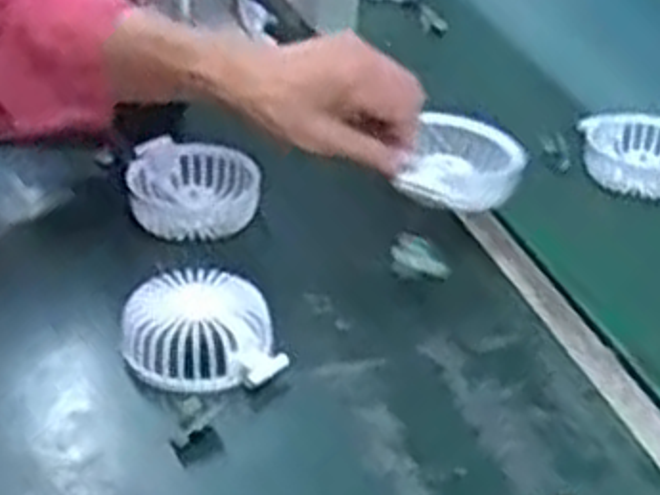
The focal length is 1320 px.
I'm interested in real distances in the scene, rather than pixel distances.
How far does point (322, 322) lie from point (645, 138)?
1.110ft

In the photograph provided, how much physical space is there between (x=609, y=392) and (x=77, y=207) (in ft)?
1.353

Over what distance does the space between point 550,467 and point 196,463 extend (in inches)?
7.50

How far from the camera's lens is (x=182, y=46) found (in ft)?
2.808

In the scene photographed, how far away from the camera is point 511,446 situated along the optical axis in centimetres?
72.0

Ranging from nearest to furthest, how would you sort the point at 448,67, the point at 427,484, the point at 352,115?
the point at 427,484
the point at 352,115
the point at 448,67

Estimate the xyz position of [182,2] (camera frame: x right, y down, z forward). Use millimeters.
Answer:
(-126, -209, 1129)

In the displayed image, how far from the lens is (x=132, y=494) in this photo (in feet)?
2.258

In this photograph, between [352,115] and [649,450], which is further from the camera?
[352,115]

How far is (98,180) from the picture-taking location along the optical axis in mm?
965

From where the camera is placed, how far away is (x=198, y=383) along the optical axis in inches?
29.34

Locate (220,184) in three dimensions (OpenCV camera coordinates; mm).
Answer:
(-75, -44, 912)

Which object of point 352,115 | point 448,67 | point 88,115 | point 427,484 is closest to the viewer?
point 427,484

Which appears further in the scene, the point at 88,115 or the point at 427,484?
the point at 88,115

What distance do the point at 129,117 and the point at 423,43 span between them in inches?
14.77

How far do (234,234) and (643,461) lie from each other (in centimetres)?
32.2

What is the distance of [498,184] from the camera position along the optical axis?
866mm

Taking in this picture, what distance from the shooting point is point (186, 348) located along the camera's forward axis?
29.72 inches

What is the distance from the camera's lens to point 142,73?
34.55 inches

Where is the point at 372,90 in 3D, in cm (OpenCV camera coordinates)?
(2.7, -9.9, 83.1)

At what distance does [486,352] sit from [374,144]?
0.155m

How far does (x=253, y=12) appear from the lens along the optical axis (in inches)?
46.79

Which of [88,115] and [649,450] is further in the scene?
[88,115]
